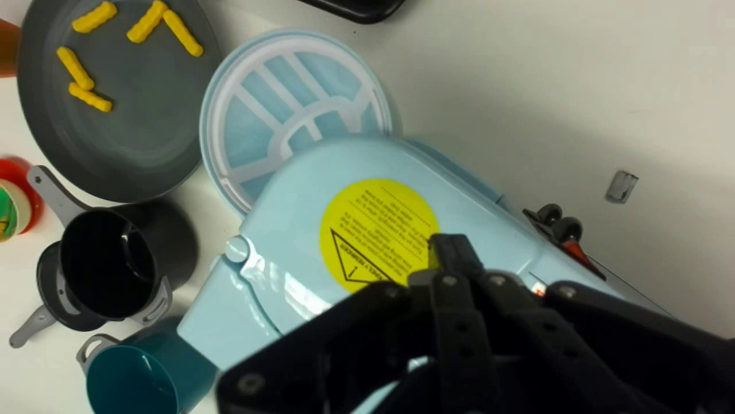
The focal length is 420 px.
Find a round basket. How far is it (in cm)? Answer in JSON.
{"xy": [298, 72], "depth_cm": 25.1}
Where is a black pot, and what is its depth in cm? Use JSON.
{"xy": [173, 242], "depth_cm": 44.6}
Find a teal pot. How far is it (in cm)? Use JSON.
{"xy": [184, 362], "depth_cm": 45.3}
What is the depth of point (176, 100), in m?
0.459
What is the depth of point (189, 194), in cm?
48.0
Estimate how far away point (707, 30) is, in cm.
34.8
